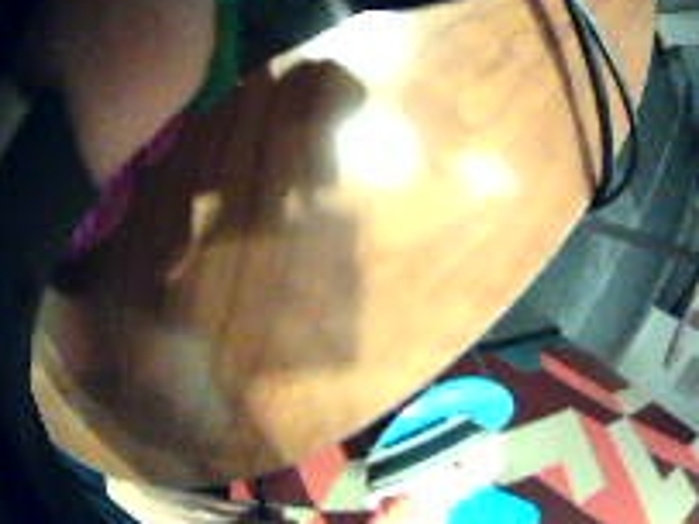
**Question:** Quick check: how far is the surface at 501,218 from the surface at 452,194? Give it in cm. Tell me briefly.
**Answer:** Around 2.3 cm.

**Question:** Please report the distance between the lens and the surface at 535,177. Give it in cm. Tell me briefly.
**Answer:** It's roughly 8.5 cm from the lens.

**Question:** The surface at 507,236 is how far from the camera? Give it in cm. Tell me briefly.
**Answer:** Roughly 9.2 cm.

